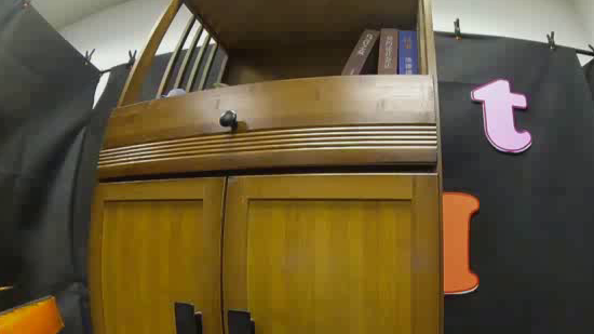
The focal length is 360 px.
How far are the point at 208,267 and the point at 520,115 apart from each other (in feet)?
3.205

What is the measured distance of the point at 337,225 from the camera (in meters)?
0.421

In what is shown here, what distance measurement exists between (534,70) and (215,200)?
1109 millimetres

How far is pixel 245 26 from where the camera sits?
954 millimetres

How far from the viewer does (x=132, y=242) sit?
0.505 metres

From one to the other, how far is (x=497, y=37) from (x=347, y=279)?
1.160 meters

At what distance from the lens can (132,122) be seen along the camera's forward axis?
0.589 meters

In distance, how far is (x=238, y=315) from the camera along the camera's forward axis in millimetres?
391

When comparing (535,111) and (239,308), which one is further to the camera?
(535,111)

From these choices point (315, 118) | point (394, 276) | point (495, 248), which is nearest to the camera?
point (394, 276)

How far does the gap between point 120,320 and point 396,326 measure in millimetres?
444

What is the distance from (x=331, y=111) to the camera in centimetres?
47.8

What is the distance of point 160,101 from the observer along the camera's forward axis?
583 mm

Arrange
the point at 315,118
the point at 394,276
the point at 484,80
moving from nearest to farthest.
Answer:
the point at 394,276
the point at 315,118
the point at 484,80

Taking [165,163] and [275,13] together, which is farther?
[275,13]

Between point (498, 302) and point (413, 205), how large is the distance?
605mm

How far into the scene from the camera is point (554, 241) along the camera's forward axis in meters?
0.737

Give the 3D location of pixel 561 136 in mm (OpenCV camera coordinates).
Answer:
(789, -142, 839)

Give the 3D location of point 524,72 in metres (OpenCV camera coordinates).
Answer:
(0.729, -0.400, 0.958)

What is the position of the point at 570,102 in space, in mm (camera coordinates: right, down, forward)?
(869, -293, 873)

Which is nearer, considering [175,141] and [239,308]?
[239,308]

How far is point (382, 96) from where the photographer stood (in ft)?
1.524

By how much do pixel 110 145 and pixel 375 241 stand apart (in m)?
0.514
